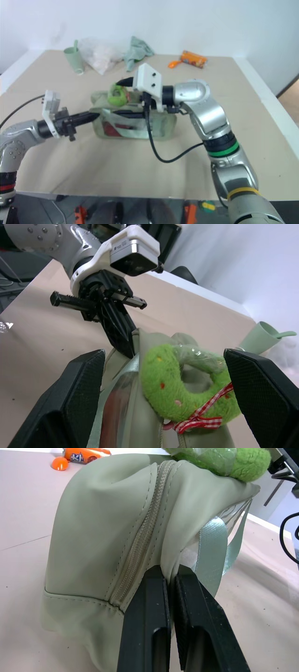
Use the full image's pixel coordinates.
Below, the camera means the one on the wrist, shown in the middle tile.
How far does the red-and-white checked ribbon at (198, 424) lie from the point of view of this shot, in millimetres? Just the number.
108
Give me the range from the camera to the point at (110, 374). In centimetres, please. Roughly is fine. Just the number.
21
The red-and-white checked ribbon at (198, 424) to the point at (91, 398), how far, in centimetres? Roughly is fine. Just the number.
7
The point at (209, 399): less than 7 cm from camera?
nope
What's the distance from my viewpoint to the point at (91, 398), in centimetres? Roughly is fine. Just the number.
8
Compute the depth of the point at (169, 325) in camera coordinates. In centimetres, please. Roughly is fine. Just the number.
47
